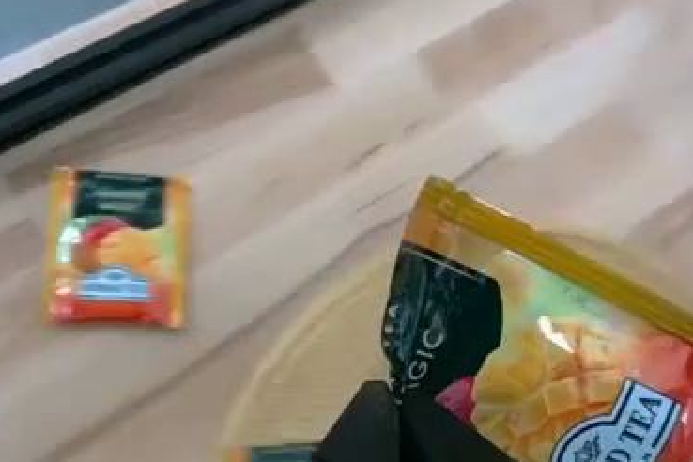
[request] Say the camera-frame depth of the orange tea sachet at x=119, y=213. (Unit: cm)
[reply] 29.6
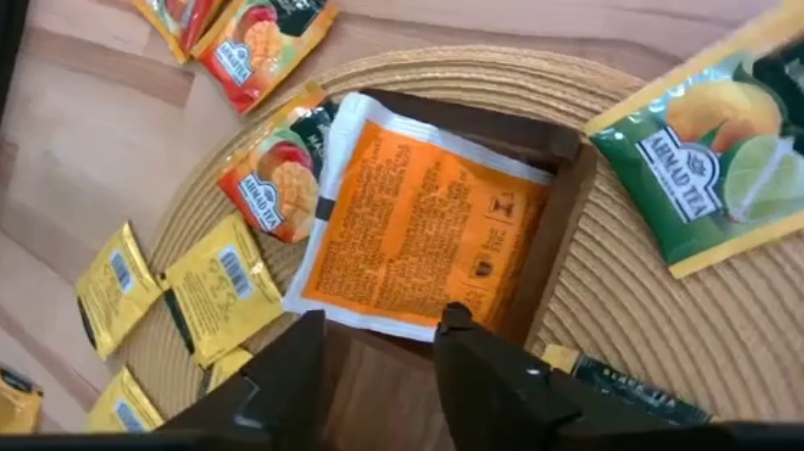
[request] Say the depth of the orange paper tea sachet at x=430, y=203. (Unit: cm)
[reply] 14.2
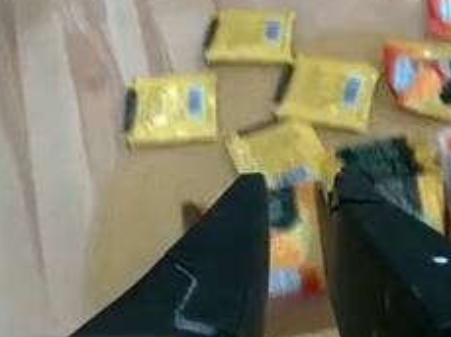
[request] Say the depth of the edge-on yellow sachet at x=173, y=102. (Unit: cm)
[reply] 51.6
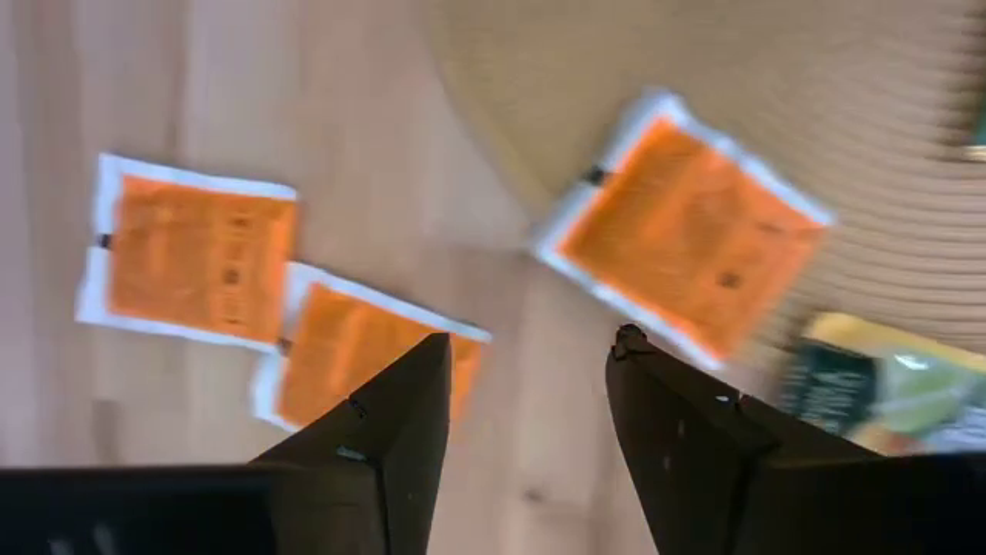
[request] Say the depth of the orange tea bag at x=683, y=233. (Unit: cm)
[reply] 16.5
